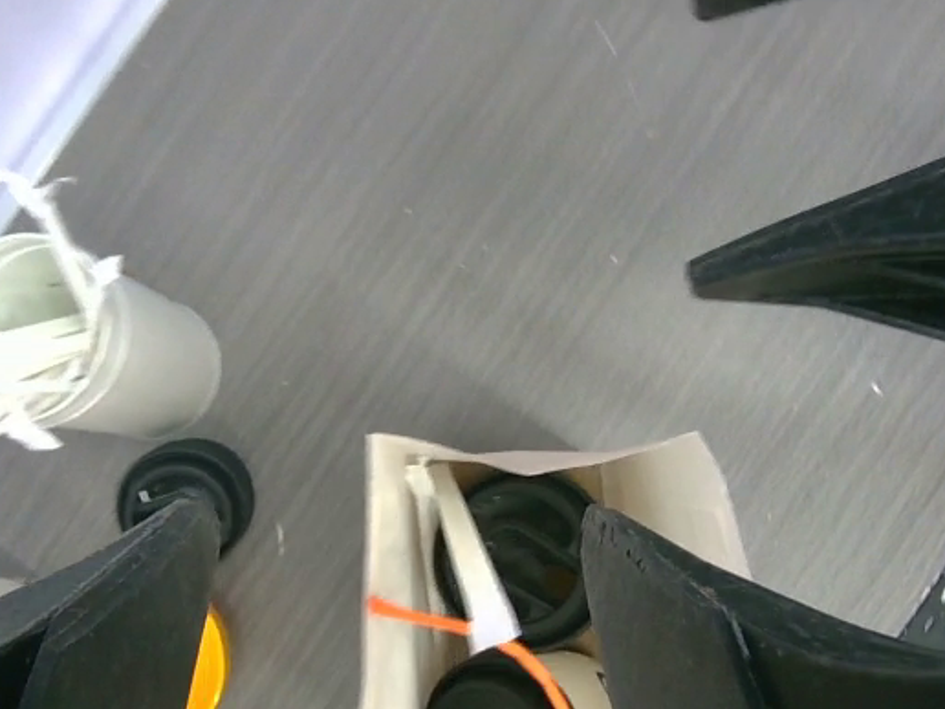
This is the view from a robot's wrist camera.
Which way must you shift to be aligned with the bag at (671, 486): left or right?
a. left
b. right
b. right
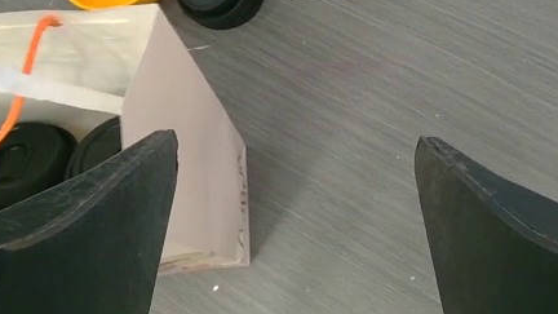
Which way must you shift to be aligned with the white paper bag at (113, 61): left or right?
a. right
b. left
b. left
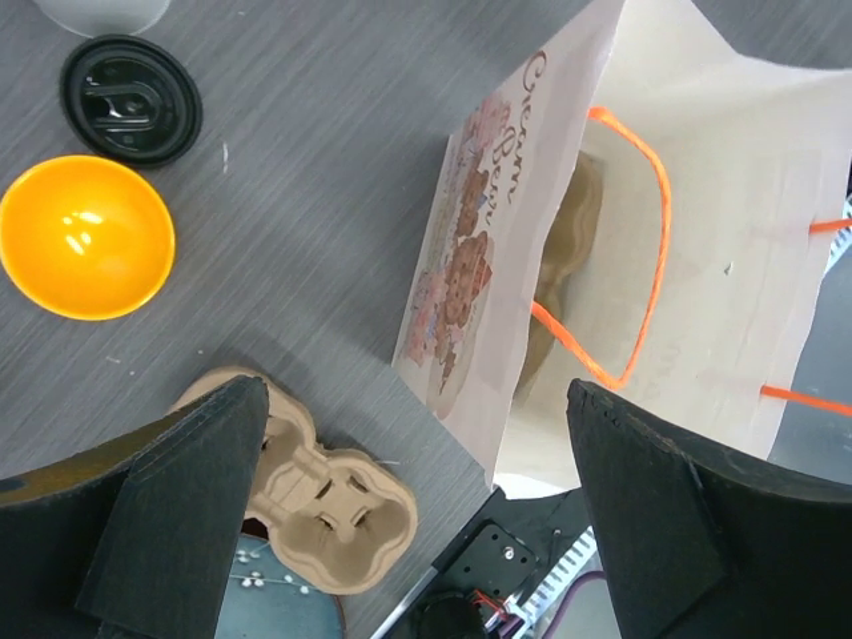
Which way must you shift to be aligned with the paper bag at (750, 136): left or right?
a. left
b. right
b. right
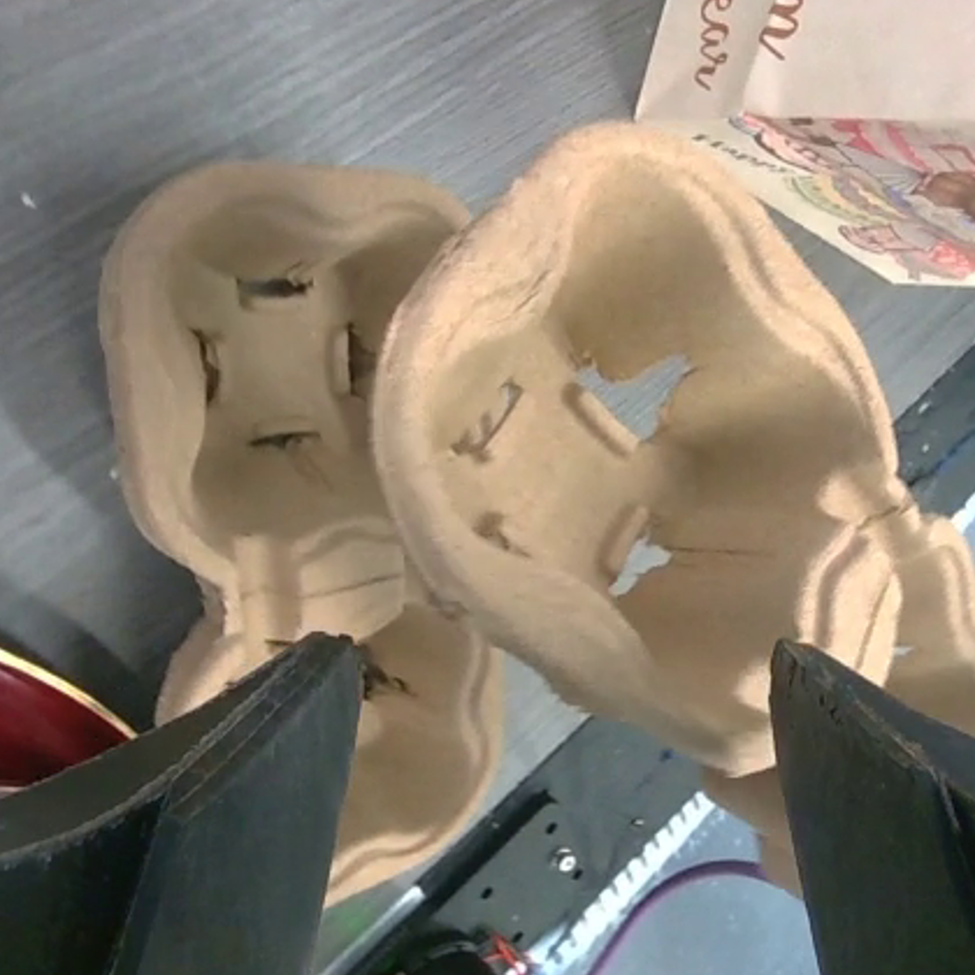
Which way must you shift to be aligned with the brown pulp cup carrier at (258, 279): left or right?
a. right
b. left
b. left
